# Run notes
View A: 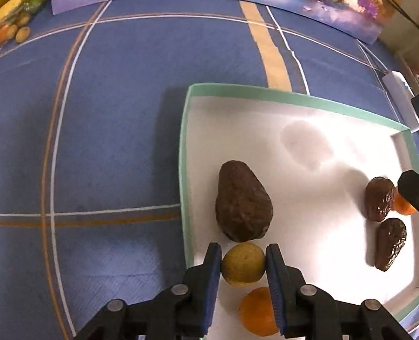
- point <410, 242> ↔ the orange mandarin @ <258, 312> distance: 24.0 centimeters.
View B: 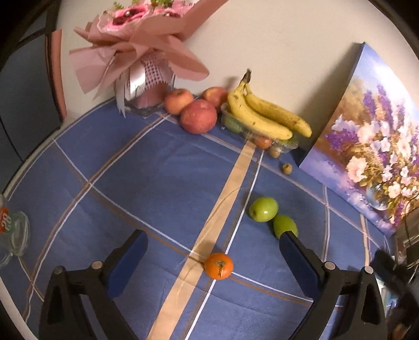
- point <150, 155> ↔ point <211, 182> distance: 12.0 centimeters.
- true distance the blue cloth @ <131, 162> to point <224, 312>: 27.7 centimeters.
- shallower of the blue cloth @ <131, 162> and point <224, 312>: Point <224, 312>.
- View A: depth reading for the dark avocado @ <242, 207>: 12.4 centimeters.
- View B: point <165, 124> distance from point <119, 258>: 31.8 centimeters.
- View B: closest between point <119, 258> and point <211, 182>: Point <119, 258>.
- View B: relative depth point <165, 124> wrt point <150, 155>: 5.7 centimeters.
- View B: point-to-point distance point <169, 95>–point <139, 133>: 11.4 centimeters.
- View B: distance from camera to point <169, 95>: 32.3 centimeters.
